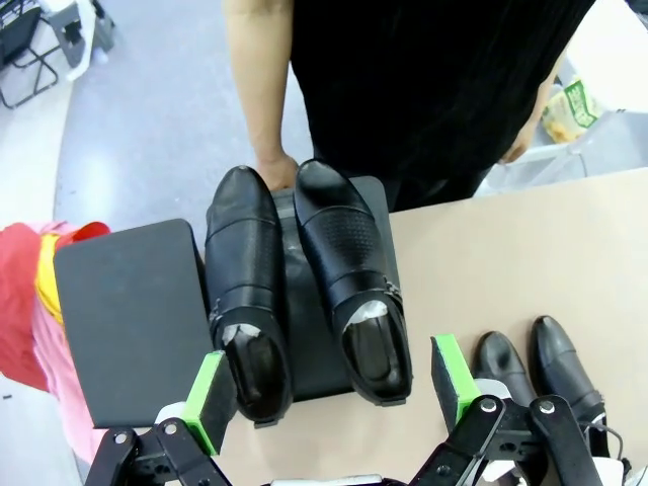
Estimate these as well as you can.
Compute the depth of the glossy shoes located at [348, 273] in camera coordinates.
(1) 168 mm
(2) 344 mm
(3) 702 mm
(2)
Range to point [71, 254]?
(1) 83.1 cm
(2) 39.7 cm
(2)
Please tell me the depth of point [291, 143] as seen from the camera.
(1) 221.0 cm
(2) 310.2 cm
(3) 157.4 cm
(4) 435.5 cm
(3)
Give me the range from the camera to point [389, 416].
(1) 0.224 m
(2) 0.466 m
(2)
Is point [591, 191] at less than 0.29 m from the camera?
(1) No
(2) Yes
(1)
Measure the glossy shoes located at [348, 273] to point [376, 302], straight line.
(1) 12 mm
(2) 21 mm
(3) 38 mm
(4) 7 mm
(3)
